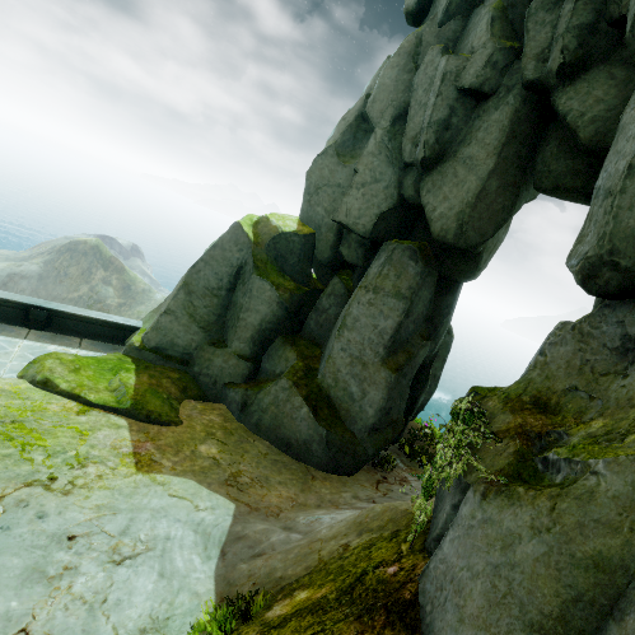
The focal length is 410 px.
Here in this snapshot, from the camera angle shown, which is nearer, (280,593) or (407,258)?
(280,593)

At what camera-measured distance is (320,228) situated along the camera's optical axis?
49.0 ft

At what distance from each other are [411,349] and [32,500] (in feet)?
29.6

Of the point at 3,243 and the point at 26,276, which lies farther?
the point at 3,243

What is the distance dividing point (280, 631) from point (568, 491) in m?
3.86

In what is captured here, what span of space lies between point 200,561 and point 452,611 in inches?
185

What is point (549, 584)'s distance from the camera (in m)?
3.59

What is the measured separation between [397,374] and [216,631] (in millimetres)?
7269

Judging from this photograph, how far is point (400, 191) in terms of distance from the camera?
1240 centimetres

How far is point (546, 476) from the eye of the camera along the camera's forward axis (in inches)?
182

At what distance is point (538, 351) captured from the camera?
668 centimetres

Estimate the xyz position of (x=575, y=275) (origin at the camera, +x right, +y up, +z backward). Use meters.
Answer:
(4.18, 0.68, -6.20)

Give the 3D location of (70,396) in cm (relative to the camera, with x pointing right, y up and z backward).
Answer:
(-589, -187, -1049)

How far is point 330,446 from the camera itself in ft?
36.4

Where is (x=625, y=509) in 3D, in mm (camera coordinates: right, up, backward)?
(2808, -1743, -3546)

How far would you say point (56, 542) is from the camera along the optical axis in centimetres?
684

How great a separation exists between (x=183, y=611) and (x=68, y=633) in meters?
1.48

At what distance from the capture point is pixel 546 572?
12.0 ft

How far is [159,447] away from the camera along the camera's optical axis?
32.4 ft

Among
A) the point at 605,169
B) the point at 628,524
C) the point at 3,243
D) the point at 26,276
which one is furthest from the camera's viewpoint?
the point at 3,243

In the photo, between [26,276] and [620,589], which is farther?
[26,276]

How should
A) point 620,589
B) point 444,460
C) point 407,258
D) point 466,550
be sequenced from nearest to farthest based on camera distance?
1. point 620,589
2. point 466,550
3. point 444,460
4. point 407,258

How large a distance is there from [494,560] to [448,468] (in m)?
1.10
